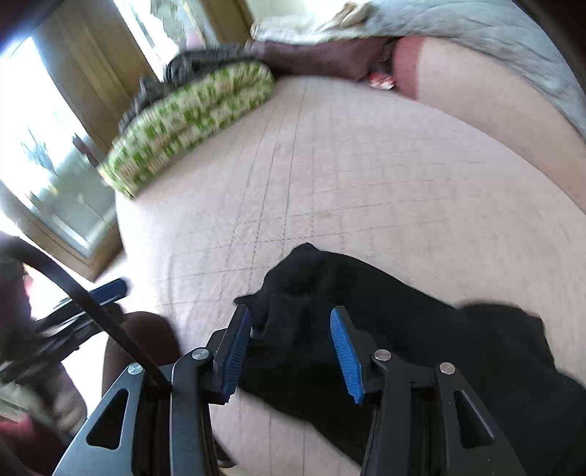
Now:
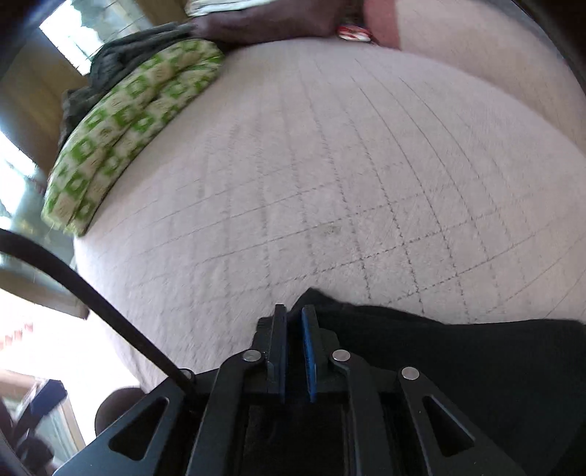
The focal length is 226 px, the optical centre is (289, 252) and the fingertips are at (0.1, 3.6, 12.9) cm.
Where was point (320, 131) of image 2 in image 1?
[334, 157]
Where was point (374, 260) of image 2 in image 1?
[350, 235]
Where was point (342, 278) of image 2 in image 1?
[327, 240]
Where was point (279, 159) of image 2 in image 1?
[303, 171]
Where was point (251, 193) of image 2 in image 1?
[281, 188]
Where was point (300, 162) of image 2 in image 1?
[316, 175]
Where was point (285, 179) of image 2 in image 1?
[304, 183]
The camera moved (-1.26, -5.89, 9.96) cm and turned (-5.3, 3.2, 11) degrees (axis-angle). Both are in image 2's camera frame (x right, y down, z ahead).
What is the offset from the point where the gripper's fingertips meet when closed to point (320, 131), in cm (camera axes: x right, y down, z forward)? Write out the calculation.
In image 1: (334, 157)
Lens distortion: significant, but it mostly cancels in the depth
Without the rotation = (334, 157) rotated by (5.3, -3.2, -11) degrees = (301, 126)
Shift in x = 301 - 320 = -19 px
Pixels from centre = 301 - 289 = 12 px
Depth = (focal length · move right - pixels from centre · move ahead) / shift = (226 · (-1.26) - 12 · 9.96) / (-19) = (-284.76 - 119.52) / (-19) = -404.28 / (-19) = 21.3 cm
Right of the camera ≈ 3.3 cm
Down from the camera ≈ -12.9 cm
From the fingertips = (right, down, depth) - fingertips = (3.3, -12.9, 21.3) - (0.1, 3.6, 12.9) = (3.2, -16.5, 8.4) cm
If I closed now, would that point be between the fingertips? no
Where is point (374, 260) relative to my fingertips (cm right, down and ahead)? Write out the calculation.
In image 1: (350, 235)
Lens distortion: small
Without the rotation = (350, 235) rotated by (5.3, -3.2, -11) degrees = (331, 204)
Shift in y = 204 - 260 = -56 px
Pixels from centre = 204 - 252 = -48 px
Depth = (focal length · move down - pixels from centre · move ahead) / shift = (226 · (-5.89) - (-48) · 9.96) / (-56) = (-1331.14 - (-478.08)) / (-56) = -853.06 / (-56) = 15.2 cm
Right of the camera ≈ 6.0 cm
Down from the camera ≈ 0.5 cm
From the fingertips = (right, down, depth) - fingertips = (6.0, 0.5, 15.2) - (0.1, 3.6, 12.9) = (5.9, -3.1, 2.3) cm
If I closed now, would that point be between the fingertips? no
